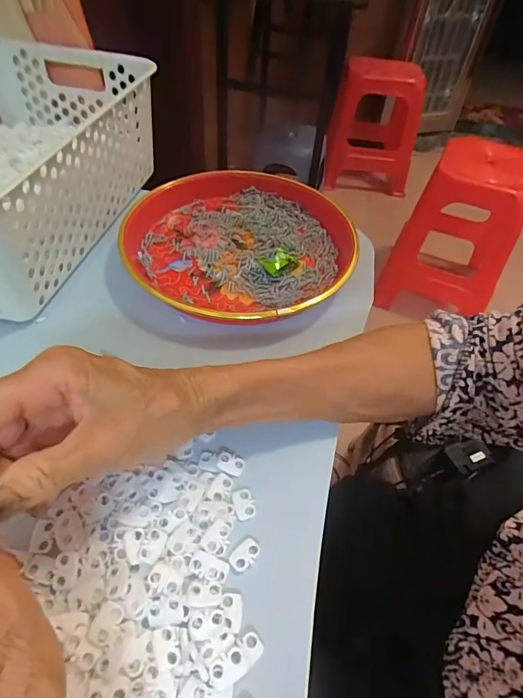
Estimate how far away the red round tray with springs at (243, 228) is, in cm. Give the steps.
Edges: (118, 247), (359, 247)
Real size ~ 23.3 cm
Size in the image = 359 - 118 = 241 px
Focal length ~ 410 px
Depth = focal length * real size / size in the image = 410 * 23.3 / 241 = 39.6 cm
